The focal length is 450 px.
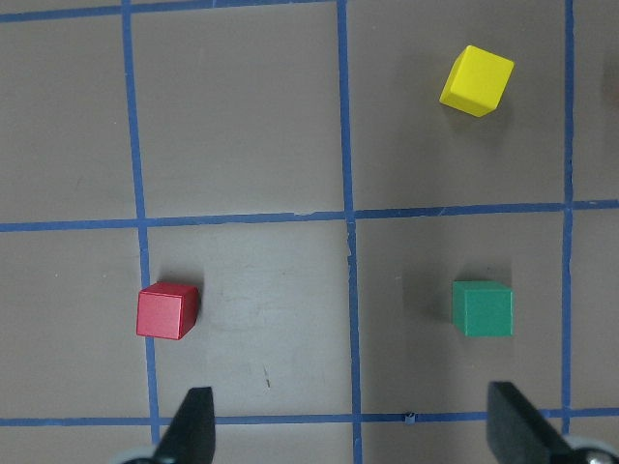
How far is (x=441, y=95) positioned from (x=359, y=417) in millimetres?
379

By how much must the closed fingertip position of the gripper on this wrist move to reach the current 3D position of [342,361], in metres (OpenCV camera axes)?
(0.023, 0.091, 0.361)

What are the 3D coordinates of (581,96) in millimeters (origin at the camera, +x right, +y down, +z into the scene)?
(294, -150, 488)

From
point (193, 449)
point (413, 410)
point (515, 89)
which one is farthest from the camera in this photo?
point (413, 410)

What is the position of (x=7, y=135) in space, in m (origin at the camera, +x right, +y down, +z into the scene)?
(-0.351, -0.113, 0.515)

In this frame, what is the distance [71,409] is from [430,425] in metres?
0.43

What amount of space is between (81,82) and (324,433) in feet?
1.61

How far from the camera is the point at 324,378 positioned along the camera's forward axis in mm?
524

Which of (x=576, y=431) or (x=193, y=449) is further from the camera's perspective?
(x=576, y=431)

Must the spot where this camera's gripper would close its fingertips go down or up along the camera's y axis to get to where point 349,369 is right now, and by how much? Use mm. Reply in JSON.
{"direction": "down", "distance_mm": 101}

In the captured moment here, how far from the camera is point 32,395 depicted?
0.54 metres

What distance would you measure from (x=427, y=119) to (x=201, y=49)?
0.863ft

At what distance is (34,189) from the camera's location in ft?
1.70

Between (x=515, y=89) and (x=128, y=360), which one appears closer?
(x=515, y=89)

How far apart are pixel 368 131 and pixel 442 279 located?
18.7 cm

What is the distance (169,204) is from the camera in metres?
0.52

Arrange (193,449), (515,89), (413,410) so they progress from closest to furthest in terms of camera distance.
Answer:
1. (193,449)
2. (515,89)
3. (413,410)

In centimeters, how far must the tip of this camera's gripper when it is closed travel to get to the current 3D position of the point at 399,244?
36.2

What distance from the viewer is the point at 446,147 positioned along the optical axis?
1.634ft

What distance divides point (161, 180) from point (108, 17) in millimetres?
189

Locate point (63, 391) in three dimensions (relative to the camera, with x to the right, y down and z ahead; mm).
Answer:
(-299, 190, 538)

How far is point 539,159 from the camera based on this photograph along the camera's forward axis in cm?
49.5

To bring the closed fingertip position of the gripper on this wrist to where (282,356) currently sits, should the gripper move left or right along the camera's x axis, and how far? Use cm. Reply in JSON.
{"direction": "left", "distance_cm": 4.6}

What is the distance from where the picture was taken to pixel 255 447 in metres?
0.53

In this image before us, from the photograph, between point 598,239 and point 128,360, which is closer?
point 598,239

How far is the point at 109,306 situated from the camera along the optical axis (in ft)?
1.73

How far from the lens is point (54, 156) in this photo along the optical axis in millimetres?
515
